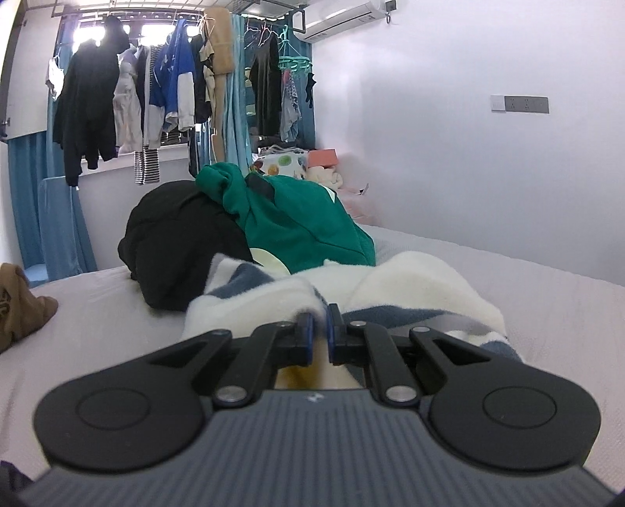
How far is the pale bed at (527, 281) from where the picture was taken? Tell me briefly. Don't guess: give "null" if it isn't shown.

Depth: 489 mm.

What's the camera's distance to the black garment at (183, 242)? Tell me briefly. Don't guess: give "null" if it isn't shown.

Somewhere near 491 mm.

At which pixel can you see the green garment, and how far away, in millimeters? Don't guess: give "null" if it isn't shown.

(300, 218), 561 mm

